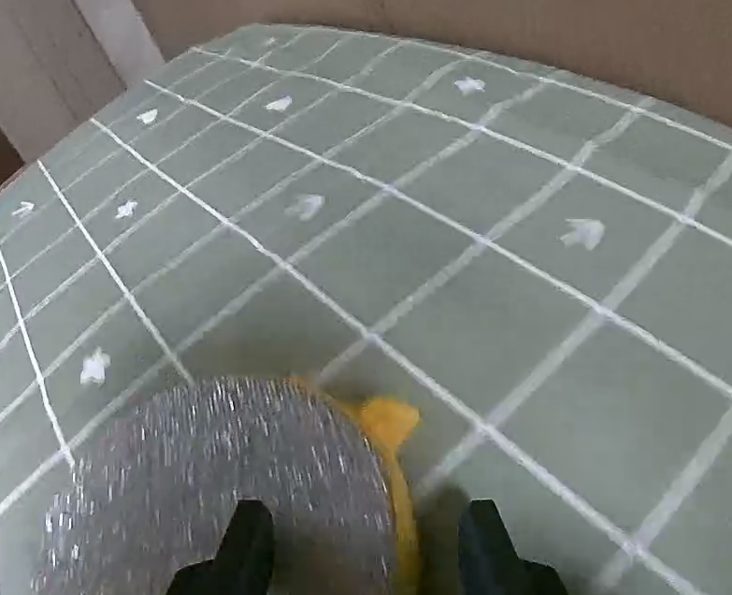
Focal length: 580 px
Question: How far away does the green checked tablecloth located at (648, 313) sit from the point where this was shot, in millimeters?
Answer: 142

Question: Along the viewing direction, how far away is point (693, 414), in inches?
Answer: 4.7

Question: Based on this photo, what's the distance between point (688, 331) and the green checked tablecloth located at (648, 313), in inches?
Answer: 0.5

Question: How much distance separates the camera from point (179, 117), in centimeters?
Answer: 31.7

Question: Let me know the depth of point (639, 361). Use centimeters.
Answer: 13.3

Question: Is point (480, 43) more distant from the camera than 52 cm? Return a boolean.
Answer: false

